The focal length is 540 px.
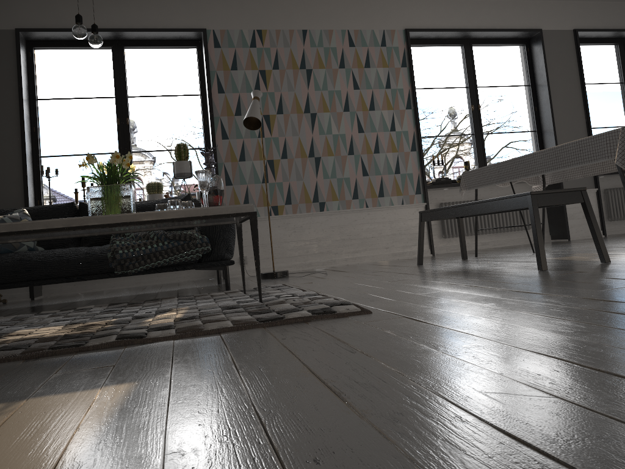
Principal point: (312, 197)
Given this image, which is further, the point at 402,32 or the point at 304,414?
the point at 402,32

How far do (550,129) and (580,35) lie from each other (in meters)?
1.40

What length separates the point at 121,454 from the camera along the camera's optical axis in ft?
2.71

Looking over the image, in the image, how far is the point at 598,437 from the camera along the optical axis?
0.71 meters

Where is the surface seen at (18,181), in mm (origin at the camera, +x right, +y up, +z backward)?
(-2802, 151, -5139)

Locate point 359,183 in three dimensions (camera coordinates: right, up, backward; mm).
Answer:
(514, 155, -5949)

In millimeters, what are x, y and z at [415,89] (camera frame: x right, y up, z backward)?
(1177, 1237, -6182)

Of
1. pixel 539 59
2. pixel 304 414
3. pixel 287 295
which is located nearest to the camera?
pixel 304 414

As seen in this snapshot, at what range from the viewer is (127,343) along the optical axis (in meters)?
1.85

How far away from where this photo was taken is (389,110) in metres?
6.12

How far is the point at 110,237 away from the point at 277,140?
2180 millimetres

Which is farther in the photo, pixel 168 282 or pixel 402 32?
pixel 402 32

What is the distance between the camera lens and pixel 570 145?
11.8 ft

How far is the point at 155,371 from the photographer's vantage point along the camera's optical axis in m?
1.39

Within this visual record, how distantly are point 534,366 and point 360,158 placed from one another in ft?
16.3

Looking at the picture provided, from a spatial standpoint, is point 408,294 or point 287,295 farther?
point 287,295

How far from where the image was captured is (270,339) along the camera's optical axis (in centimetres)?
169

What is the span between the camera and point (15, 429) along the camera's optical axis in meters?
1.01

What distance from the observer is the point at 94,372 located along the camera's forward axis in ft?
4.81

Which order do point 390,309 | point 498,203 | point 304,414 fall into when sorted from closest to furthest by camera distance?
point 304,414, point 390,309, point 498,203

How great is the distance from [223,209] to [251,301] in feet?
1.62

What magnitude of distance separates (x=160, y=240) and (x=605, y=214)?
19.2ft

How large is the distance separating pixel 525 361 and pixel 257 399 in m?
0.56
